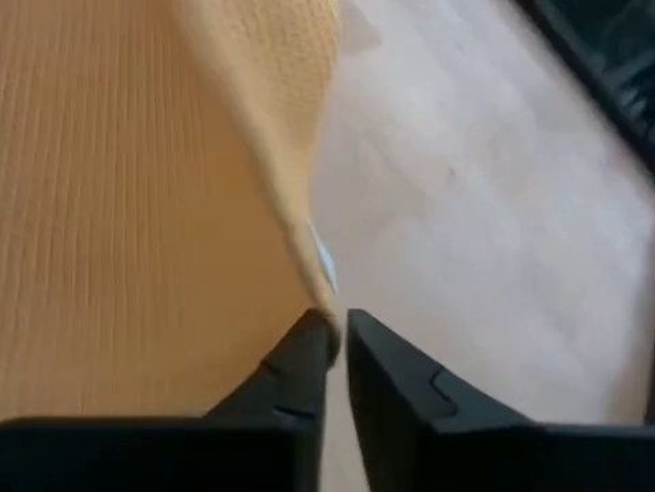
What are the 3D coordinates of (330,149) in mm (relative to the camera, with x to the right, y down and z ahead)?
(1, -48, 221)

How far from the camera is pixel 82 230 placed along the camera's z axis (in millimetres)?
130

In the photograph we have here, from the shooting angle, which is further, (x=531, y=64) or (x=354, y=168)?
(x=531, y=64)

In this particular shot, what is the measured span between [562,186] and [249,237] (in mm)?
307

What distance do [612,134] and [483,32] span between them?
0.20m

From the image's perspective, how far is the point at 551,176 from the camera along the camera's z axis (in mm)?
363

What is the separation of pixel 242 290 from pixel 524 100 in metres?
0.36

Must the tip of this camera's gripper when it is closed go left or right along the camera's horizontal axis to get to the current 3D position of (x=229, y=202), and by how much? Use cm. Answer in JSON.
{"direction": "left", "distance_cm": 3.7}

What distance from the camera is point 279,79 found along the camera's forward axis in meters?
0.15

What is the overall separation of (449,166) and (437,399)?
0.24 meters

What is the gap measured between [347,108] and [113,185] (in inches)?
5.63

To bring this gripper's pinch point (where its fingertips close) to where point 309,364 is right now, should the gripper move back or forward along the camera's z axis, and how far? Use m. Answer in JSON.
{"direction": "back", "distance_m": 0.035}

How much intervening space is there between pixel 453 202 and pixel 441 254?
1.73 inches

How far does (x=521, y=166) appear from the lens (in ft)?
1.12

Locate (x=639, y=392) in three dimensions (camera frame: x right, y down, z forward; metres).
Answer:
(0.196, 0.092, 0.290)

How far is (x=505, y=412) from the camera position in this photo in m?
0.06

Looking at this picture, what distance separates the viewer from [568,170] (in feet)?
1.28

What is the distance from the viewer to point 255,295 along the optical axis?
0.14 meters

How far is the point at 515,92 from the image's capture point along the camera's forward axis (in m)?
0.40

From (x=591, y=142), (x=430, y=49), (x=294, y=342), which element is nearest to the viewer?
(x=294, y=342)

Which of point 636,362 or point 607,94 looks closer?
point 636,362

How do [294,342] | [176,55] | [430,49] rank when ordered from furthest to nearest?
[430,49], [176,55], [294,342]

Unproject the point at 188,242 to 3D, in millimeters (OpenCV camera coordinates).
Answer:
(-46, -1, 145)

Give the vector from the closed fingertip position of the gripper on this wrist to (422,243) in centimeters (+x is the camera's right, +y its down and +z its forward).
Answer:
(4.5, -2.0, 12.1)

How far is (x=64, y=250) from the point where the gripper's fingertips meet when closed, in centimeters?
8.4

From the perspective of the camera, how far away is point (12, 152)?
0.13m

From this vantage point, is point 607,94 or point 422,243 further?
point 607,94
